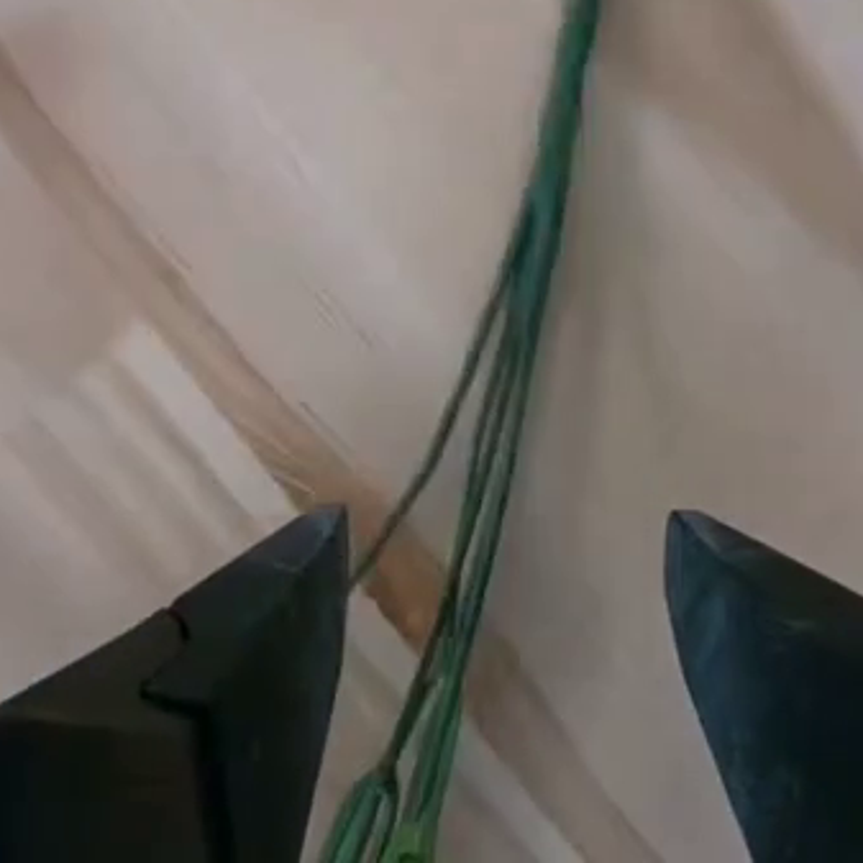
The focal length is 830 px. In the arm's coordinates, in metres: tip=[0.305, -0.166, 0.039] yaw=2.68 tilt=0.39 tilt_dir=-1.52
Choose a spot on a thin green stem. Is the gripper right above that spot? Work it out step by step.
Thin green stem: pixel (500, 380)
Going straight down, the gripper lands at: (544, 514)
Gap right in the image ≈ -0.008 m
Gap up in the image ≈ 0.024 m
Image right, in the arm's axes = (cos(yaw), sin(yaw)) = (cos(2.68), sin(2.68)) = (-0.895, 0.445)
Image up, in the arm's axes = (-sin(yaw), cos(yaw)) = (-0.445, -0.895)
Move = gap right × image right + gap up × image up = -0.008 × (-0.895, 0.445) + 0.024 × (-0.445, -0.895) = (-0.004, -0.025) m
Goal = tip + move = (0.305, -0.166) + (-0.004, -0.025) = (0.301, -0.191) m
Length of the move = √((-0.004)² + (-0.025)²) = 0.025 m
Lined up (within 0.02 m)? 0.025 ≥ 0.02, so no
